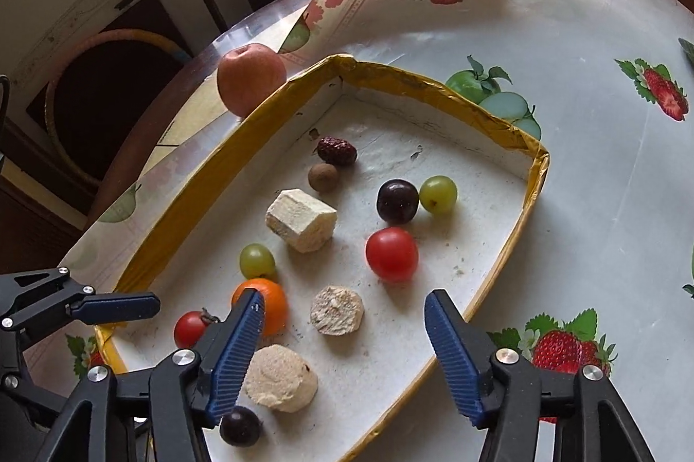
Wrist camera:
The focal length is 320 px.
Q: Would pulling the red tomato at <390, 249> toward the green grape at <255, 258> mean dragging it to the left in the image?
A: yes
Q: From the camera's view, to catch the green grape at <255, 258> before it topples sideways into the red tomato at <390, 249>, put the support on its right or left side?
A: right
